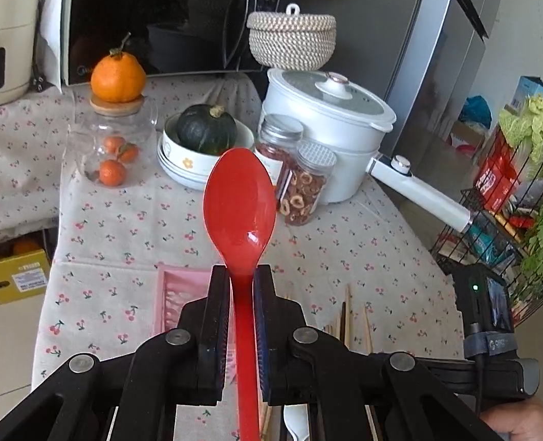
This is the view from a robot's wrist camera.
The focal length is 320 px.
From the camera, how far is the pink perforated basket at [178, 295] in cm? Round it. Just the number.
27
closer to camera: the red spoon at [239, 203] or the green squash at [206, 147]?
red spoon
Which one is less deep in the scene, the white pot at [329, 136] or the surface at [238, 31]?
white pot at [329, 136]
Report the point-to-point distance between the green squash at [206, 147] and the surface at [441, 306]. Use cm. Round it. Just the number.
45
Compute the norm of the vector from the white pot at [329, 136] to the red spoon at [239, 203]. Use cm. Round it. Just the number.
35
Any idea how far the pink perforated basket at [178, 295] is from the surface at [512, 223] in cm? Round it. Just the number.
59
